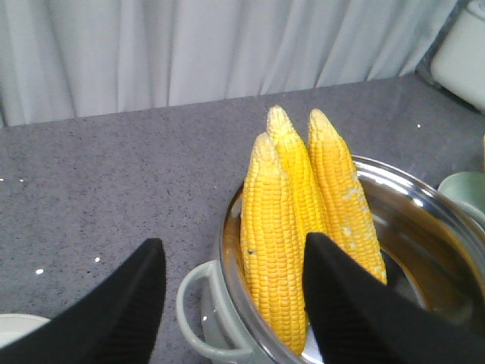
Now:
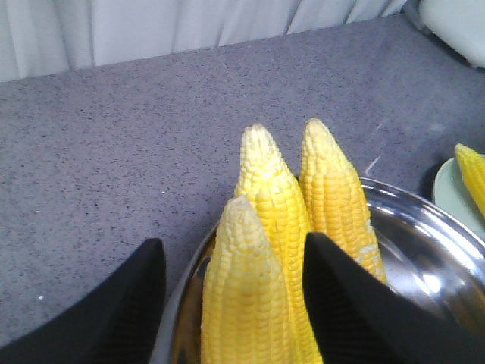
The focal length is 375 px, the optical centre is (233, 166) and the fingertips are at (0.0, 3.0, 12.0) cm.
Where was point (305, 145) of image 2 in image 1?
[310, 125]
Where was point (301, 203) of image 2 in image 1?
[304, 153]
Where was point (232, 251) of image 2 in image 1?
[259, 161]
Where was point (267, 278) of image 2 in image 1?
[279, 177]
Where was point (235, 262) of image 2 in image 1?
[260, 167]
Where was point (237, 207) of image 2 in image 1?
[262, 137]
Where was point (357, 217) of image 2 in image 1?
[345, 168]
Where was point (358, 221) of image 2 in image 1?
[346, 171]
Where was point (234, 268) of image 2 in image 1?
[260, 170]
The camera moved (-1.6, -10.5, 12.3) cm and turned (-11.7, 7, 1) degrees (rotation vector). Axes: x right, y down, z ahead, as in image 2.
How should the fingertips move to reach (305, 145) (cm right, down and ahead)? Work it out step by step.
Same point in image 1: (310, 125)
Lens distortion: small
With the camera's turn undone = (310, 125) rotated by (11.7, -7, -1) degrees = (264, 45)
Disparity in y = 45 − 145 = -100 px
Pixels from centre = 45 − 166 = -121 px
Depth = (focal length × move down − pixels from centre × move ahead) ÷ disparity = (375 × (-10.5) − (-121) × 12.3) ÷ (-100) = (-3937.5 − (-1488.3)) ÷ (-100) = -2449.2 ÷ (-100) = 24.5 cm
Right of the camera = (x − centre x) × depth ÷ focal length = (305 − 233) × 24.5 ÷ 375 = 4.7 cm
Down from the camera = (y − centre y) × depth ÷ focal length = (145 − 166) × 24.5 ÷ 375 = -1.4 cm
Offset = (right, down, depth) − fingertips = (4.7, -1.4, 24.5) − (0.0, 3.0, 12.0) = (4.7, -4.4, 12.5) cm
Between the fingers? no
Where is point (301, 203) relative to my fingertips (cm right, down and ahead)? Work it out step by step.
Same point in image 1: (304, 153)
Lens distortion: small
With the camera's turn undone = (304, 153) rotated by (11.7, -7, -1) degrees = (258, 75)
Disparity in y = 75 − 203 = -128 px
Pixels from centre = 75 − 166 = -91 px
Depth = (focal length × move down − pixels from centre × move ahead) ÷ disparity = (375 × (-10.5) − (-91) × 12.3) ÷ (-128) = (-3937.5 − (-1119.3)) ÷ (-128) = -2818.2 ÷ (-128) = 22.0 cm
Right of the camera = (x − centre x) × depth ÷ focal length = (301 − 233) × 22.0 ÷ 375 = 4.0 cm
Down from the camera = (y − centre y) × depth ÷ focal length = (203 − 166) × 22.0 ÷ 375 = 2.2 cm
Offset = (right, down, depth) − fingertips = (4.0, 2.2, 22.0) − (0.0, 3.0, 12.0) = (4.0, -0.8, 10.0) cm
Between the fingers? no
